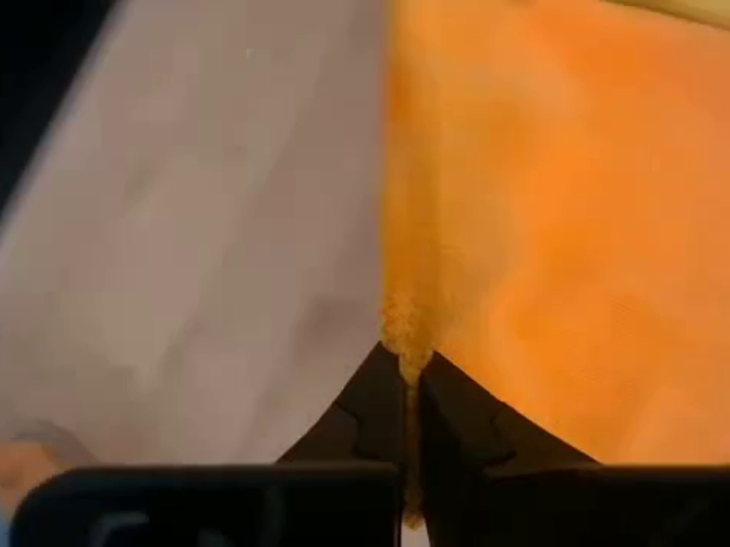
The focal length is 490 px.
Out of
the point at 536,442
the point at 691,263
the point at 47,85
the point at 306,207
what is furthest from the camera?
the point at 47,85

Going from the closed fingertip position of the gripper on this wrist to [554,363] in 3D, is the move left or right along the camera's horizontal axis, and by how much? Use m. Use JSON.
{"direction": "right", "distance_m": 0.055}

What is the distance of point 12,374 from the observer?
0.216 meters

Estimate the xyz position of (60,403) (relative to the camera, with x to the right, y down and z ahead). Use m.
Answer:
(-0.131, 0.056, 0.210)

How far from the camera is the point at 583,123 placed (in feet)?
0.567

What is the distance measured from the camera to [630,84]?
17.2 cm

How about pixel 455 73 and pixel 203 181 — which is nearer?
pixel 455 73

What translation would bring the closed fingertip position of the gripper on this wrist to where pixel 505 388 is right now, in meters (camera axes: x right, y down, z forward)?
(0.037, 0.020, 0.058)

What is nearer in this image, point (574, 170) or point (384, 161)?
point (574, 170)

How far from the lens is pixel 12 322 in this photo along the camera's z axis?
219 mm

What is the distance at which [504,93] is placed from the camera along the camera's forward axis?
0.568 feet

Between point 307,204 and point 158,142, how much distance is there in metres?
0.075

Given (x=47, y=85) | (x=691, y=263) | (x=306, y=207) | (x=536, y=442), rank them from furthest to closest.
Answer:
(x=47, y=85) > (x=306, y=207) > (x=691, y=263) > (x=536, y=442)

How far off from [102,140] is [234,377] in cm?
12.3

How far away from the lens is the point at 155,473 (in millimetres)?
35

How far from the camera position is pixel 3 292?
221 mm

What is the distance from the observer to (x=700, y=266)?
0.545ft

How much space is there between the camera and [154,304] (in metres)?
0.207

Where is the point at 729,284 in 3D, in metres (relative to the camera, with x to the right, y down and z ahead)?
(0.123, 0.004, 0.164)

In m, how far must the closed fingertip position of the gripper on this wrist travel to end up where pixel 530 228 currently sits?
0.085

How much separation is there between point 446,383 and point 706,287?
0.432 feet

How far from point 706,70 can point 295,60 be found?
0.505ft

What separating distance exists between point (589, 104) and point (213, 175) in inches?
5.85

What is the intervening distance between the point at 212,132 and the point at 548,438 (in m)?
0.190

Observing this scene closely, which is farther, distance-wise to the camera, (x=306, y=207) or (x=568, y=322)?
(x=306, y=207)

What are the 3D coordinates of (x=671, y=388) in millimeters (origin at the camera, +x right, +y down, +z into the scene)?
(103, 39, 165)

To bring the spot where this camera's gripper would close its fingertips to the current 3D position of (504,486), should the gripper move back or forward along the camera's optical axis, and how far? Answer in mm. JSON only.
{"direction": "back", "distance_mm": 56}
